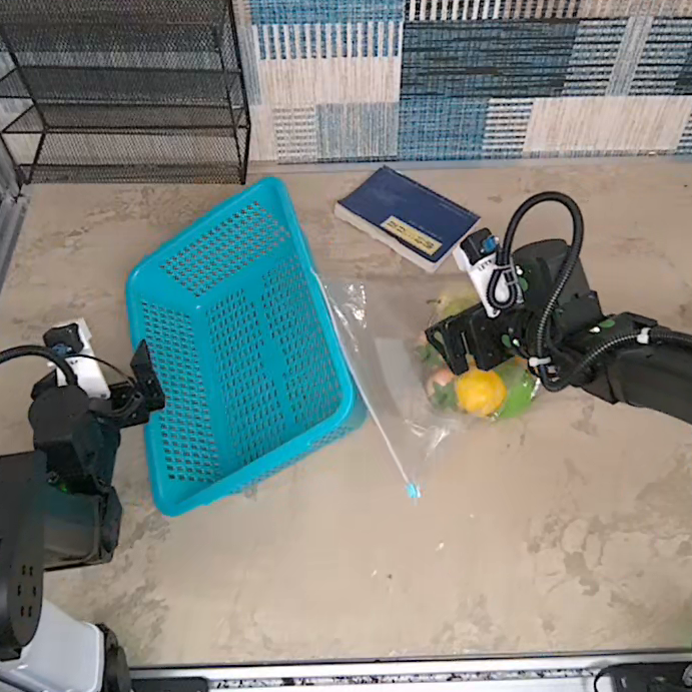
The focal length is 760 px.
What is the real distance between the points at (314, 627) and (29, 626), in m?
0.402
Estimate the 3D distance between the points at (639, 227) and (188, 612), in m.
0.824
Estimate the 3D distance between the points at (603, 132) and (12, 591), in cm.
106.6
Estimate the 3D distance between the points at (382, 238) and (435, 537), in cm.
42.7
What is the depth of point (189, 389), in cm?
96.0
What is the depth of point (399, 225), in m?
1.133
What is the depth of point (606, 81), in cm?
115.7
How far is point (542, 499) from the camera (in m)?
0.884
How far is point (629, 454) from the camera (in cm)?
92.4
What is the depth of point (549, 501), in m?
0.883
